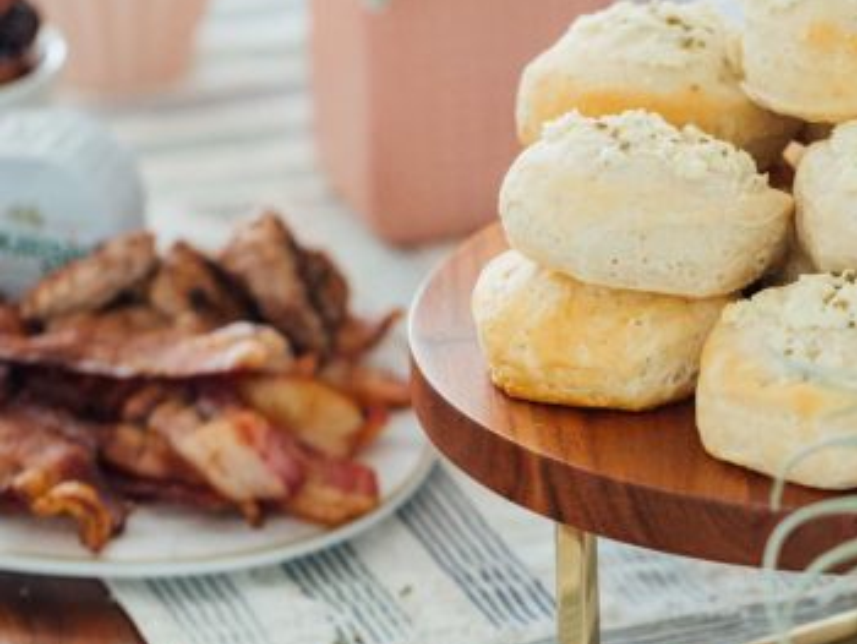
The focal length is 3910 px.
Estimate how far from the lens the golden brown biscuit at (642, 206) is.
1) 61.8 centimetres
2) 92.8 centimetres
3) 41.2 centimetres
4) 139.2 centimetres
=> 2
Along the optical axis, what's the offset from the point at (696, 153) to the point at (170, 324)?
1) 67.7 centimetres
2) 35.0 centimetres
3) 18.1 centimetres
=> 3
Which is closer to where the photo was taken from, the point at (263, 94) or the point at (689, 608)?
1) the point at (689, 608)
2) the point at (263, 94)
=> 1
Any idea how far the golden brown biscuit at (642, 206) is from the point at (696, 153)?
1) 1.1 centimetres
2) 2.2 centimetres
=> 2
